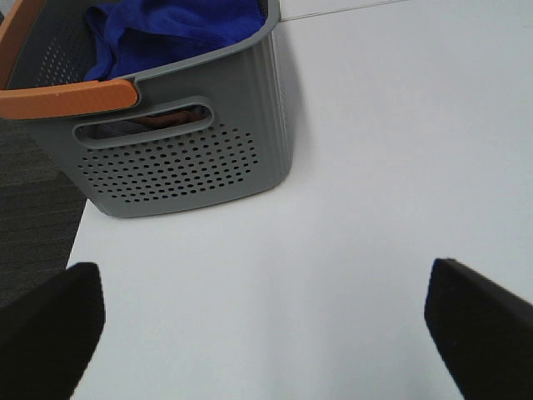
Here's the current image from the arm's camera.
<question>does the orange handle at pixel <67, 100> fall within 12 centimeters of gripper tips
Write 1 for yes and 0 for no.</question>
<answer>0</answer>
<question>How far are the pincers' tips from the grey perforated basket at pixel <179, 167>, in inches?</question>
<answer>12 inches</answer>
